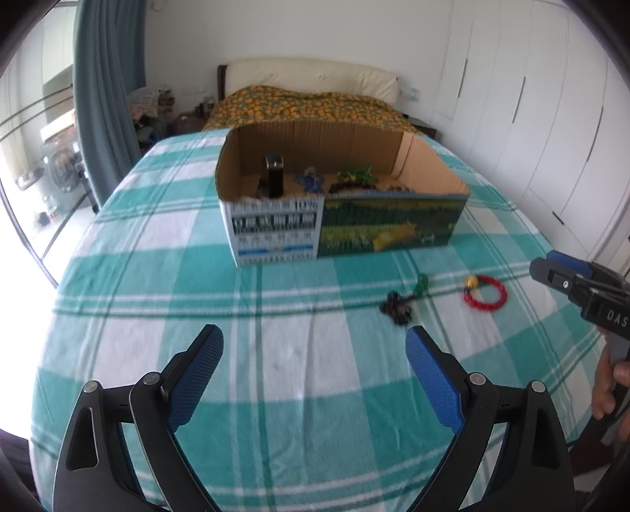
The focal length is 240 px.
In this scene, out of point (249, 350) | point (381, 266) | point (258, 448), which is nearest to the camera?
point (258, 448)

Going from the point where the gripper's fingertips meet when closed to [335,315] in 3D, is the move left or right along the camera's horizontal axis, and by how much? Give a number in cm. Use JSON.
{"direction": "right", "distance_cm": 2.1}

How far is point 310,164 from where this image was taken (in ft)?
1.243

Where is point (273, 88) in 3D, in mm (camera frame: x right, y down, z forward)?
(-334, -1455, 1666)

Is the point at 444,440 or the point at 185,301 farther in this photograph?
the point at 185,301

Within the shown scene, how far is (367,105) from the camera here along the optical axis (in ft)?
6.002

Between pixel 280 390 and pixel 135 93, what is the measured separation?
2.559m

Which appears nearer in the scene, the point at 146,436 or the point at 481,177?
the point at 146,436

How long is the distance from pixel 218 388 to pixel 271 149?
12.87 inches

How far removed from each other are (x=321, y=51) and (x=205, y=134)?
2.002 meters

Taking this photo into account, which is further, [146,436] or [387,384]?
[387,384]

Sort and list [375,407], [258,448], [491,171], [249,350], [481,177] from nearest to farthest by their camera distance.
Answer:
[258,448] < [375,407] < [249,350] < [481,177] < [491,171]

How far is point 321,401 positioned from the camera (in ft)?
0.528

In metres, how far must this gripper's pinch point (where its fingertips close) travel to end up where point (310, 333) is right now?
0.076

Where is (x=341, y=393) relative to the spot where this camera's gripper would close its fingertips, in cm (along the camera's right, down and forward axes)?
(2.3, 6.6, 3.6)

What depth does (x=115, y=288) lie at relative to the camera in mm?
207

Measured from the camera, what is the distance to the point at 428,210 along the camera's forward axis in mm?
238

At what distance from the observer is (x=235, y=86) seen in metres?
1.675

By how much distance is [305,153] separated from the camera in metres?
0.361

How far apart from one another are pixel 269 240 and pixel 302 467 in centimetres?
19.6

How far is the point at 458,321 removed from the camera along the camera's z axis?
0.708 feet

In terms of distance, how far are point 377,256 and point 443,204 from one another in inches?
3.81

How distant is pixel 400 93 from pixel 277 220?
2754mm

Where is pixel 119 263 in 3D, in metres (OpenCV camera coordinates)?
(-0.239, 0.003, 0.231)

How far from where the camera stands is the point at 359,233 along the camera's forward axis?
24.3 cm

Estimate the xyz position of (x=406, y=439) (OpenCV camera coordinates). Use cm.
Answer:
(7.2, 13.6, 13.9)

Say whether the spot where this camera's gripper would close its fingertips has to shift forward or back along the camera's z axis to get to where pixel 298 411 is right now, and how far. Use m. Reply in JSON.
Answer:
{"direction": "forward", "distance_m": 0.024}
